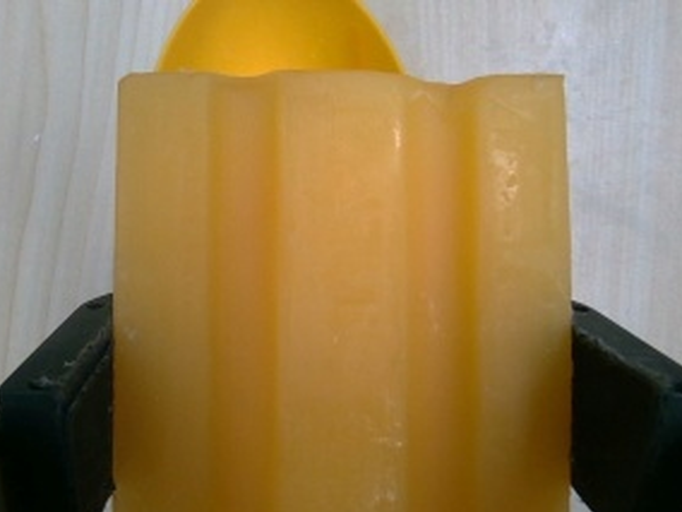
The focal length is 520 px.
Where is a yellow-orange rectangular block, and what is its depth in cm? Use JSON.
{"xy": [342, 277], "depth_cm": 7.3}
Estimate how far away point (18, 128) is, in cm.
20.3
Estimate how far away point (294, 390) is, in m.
0.073
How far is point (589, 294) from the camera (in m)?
0.186
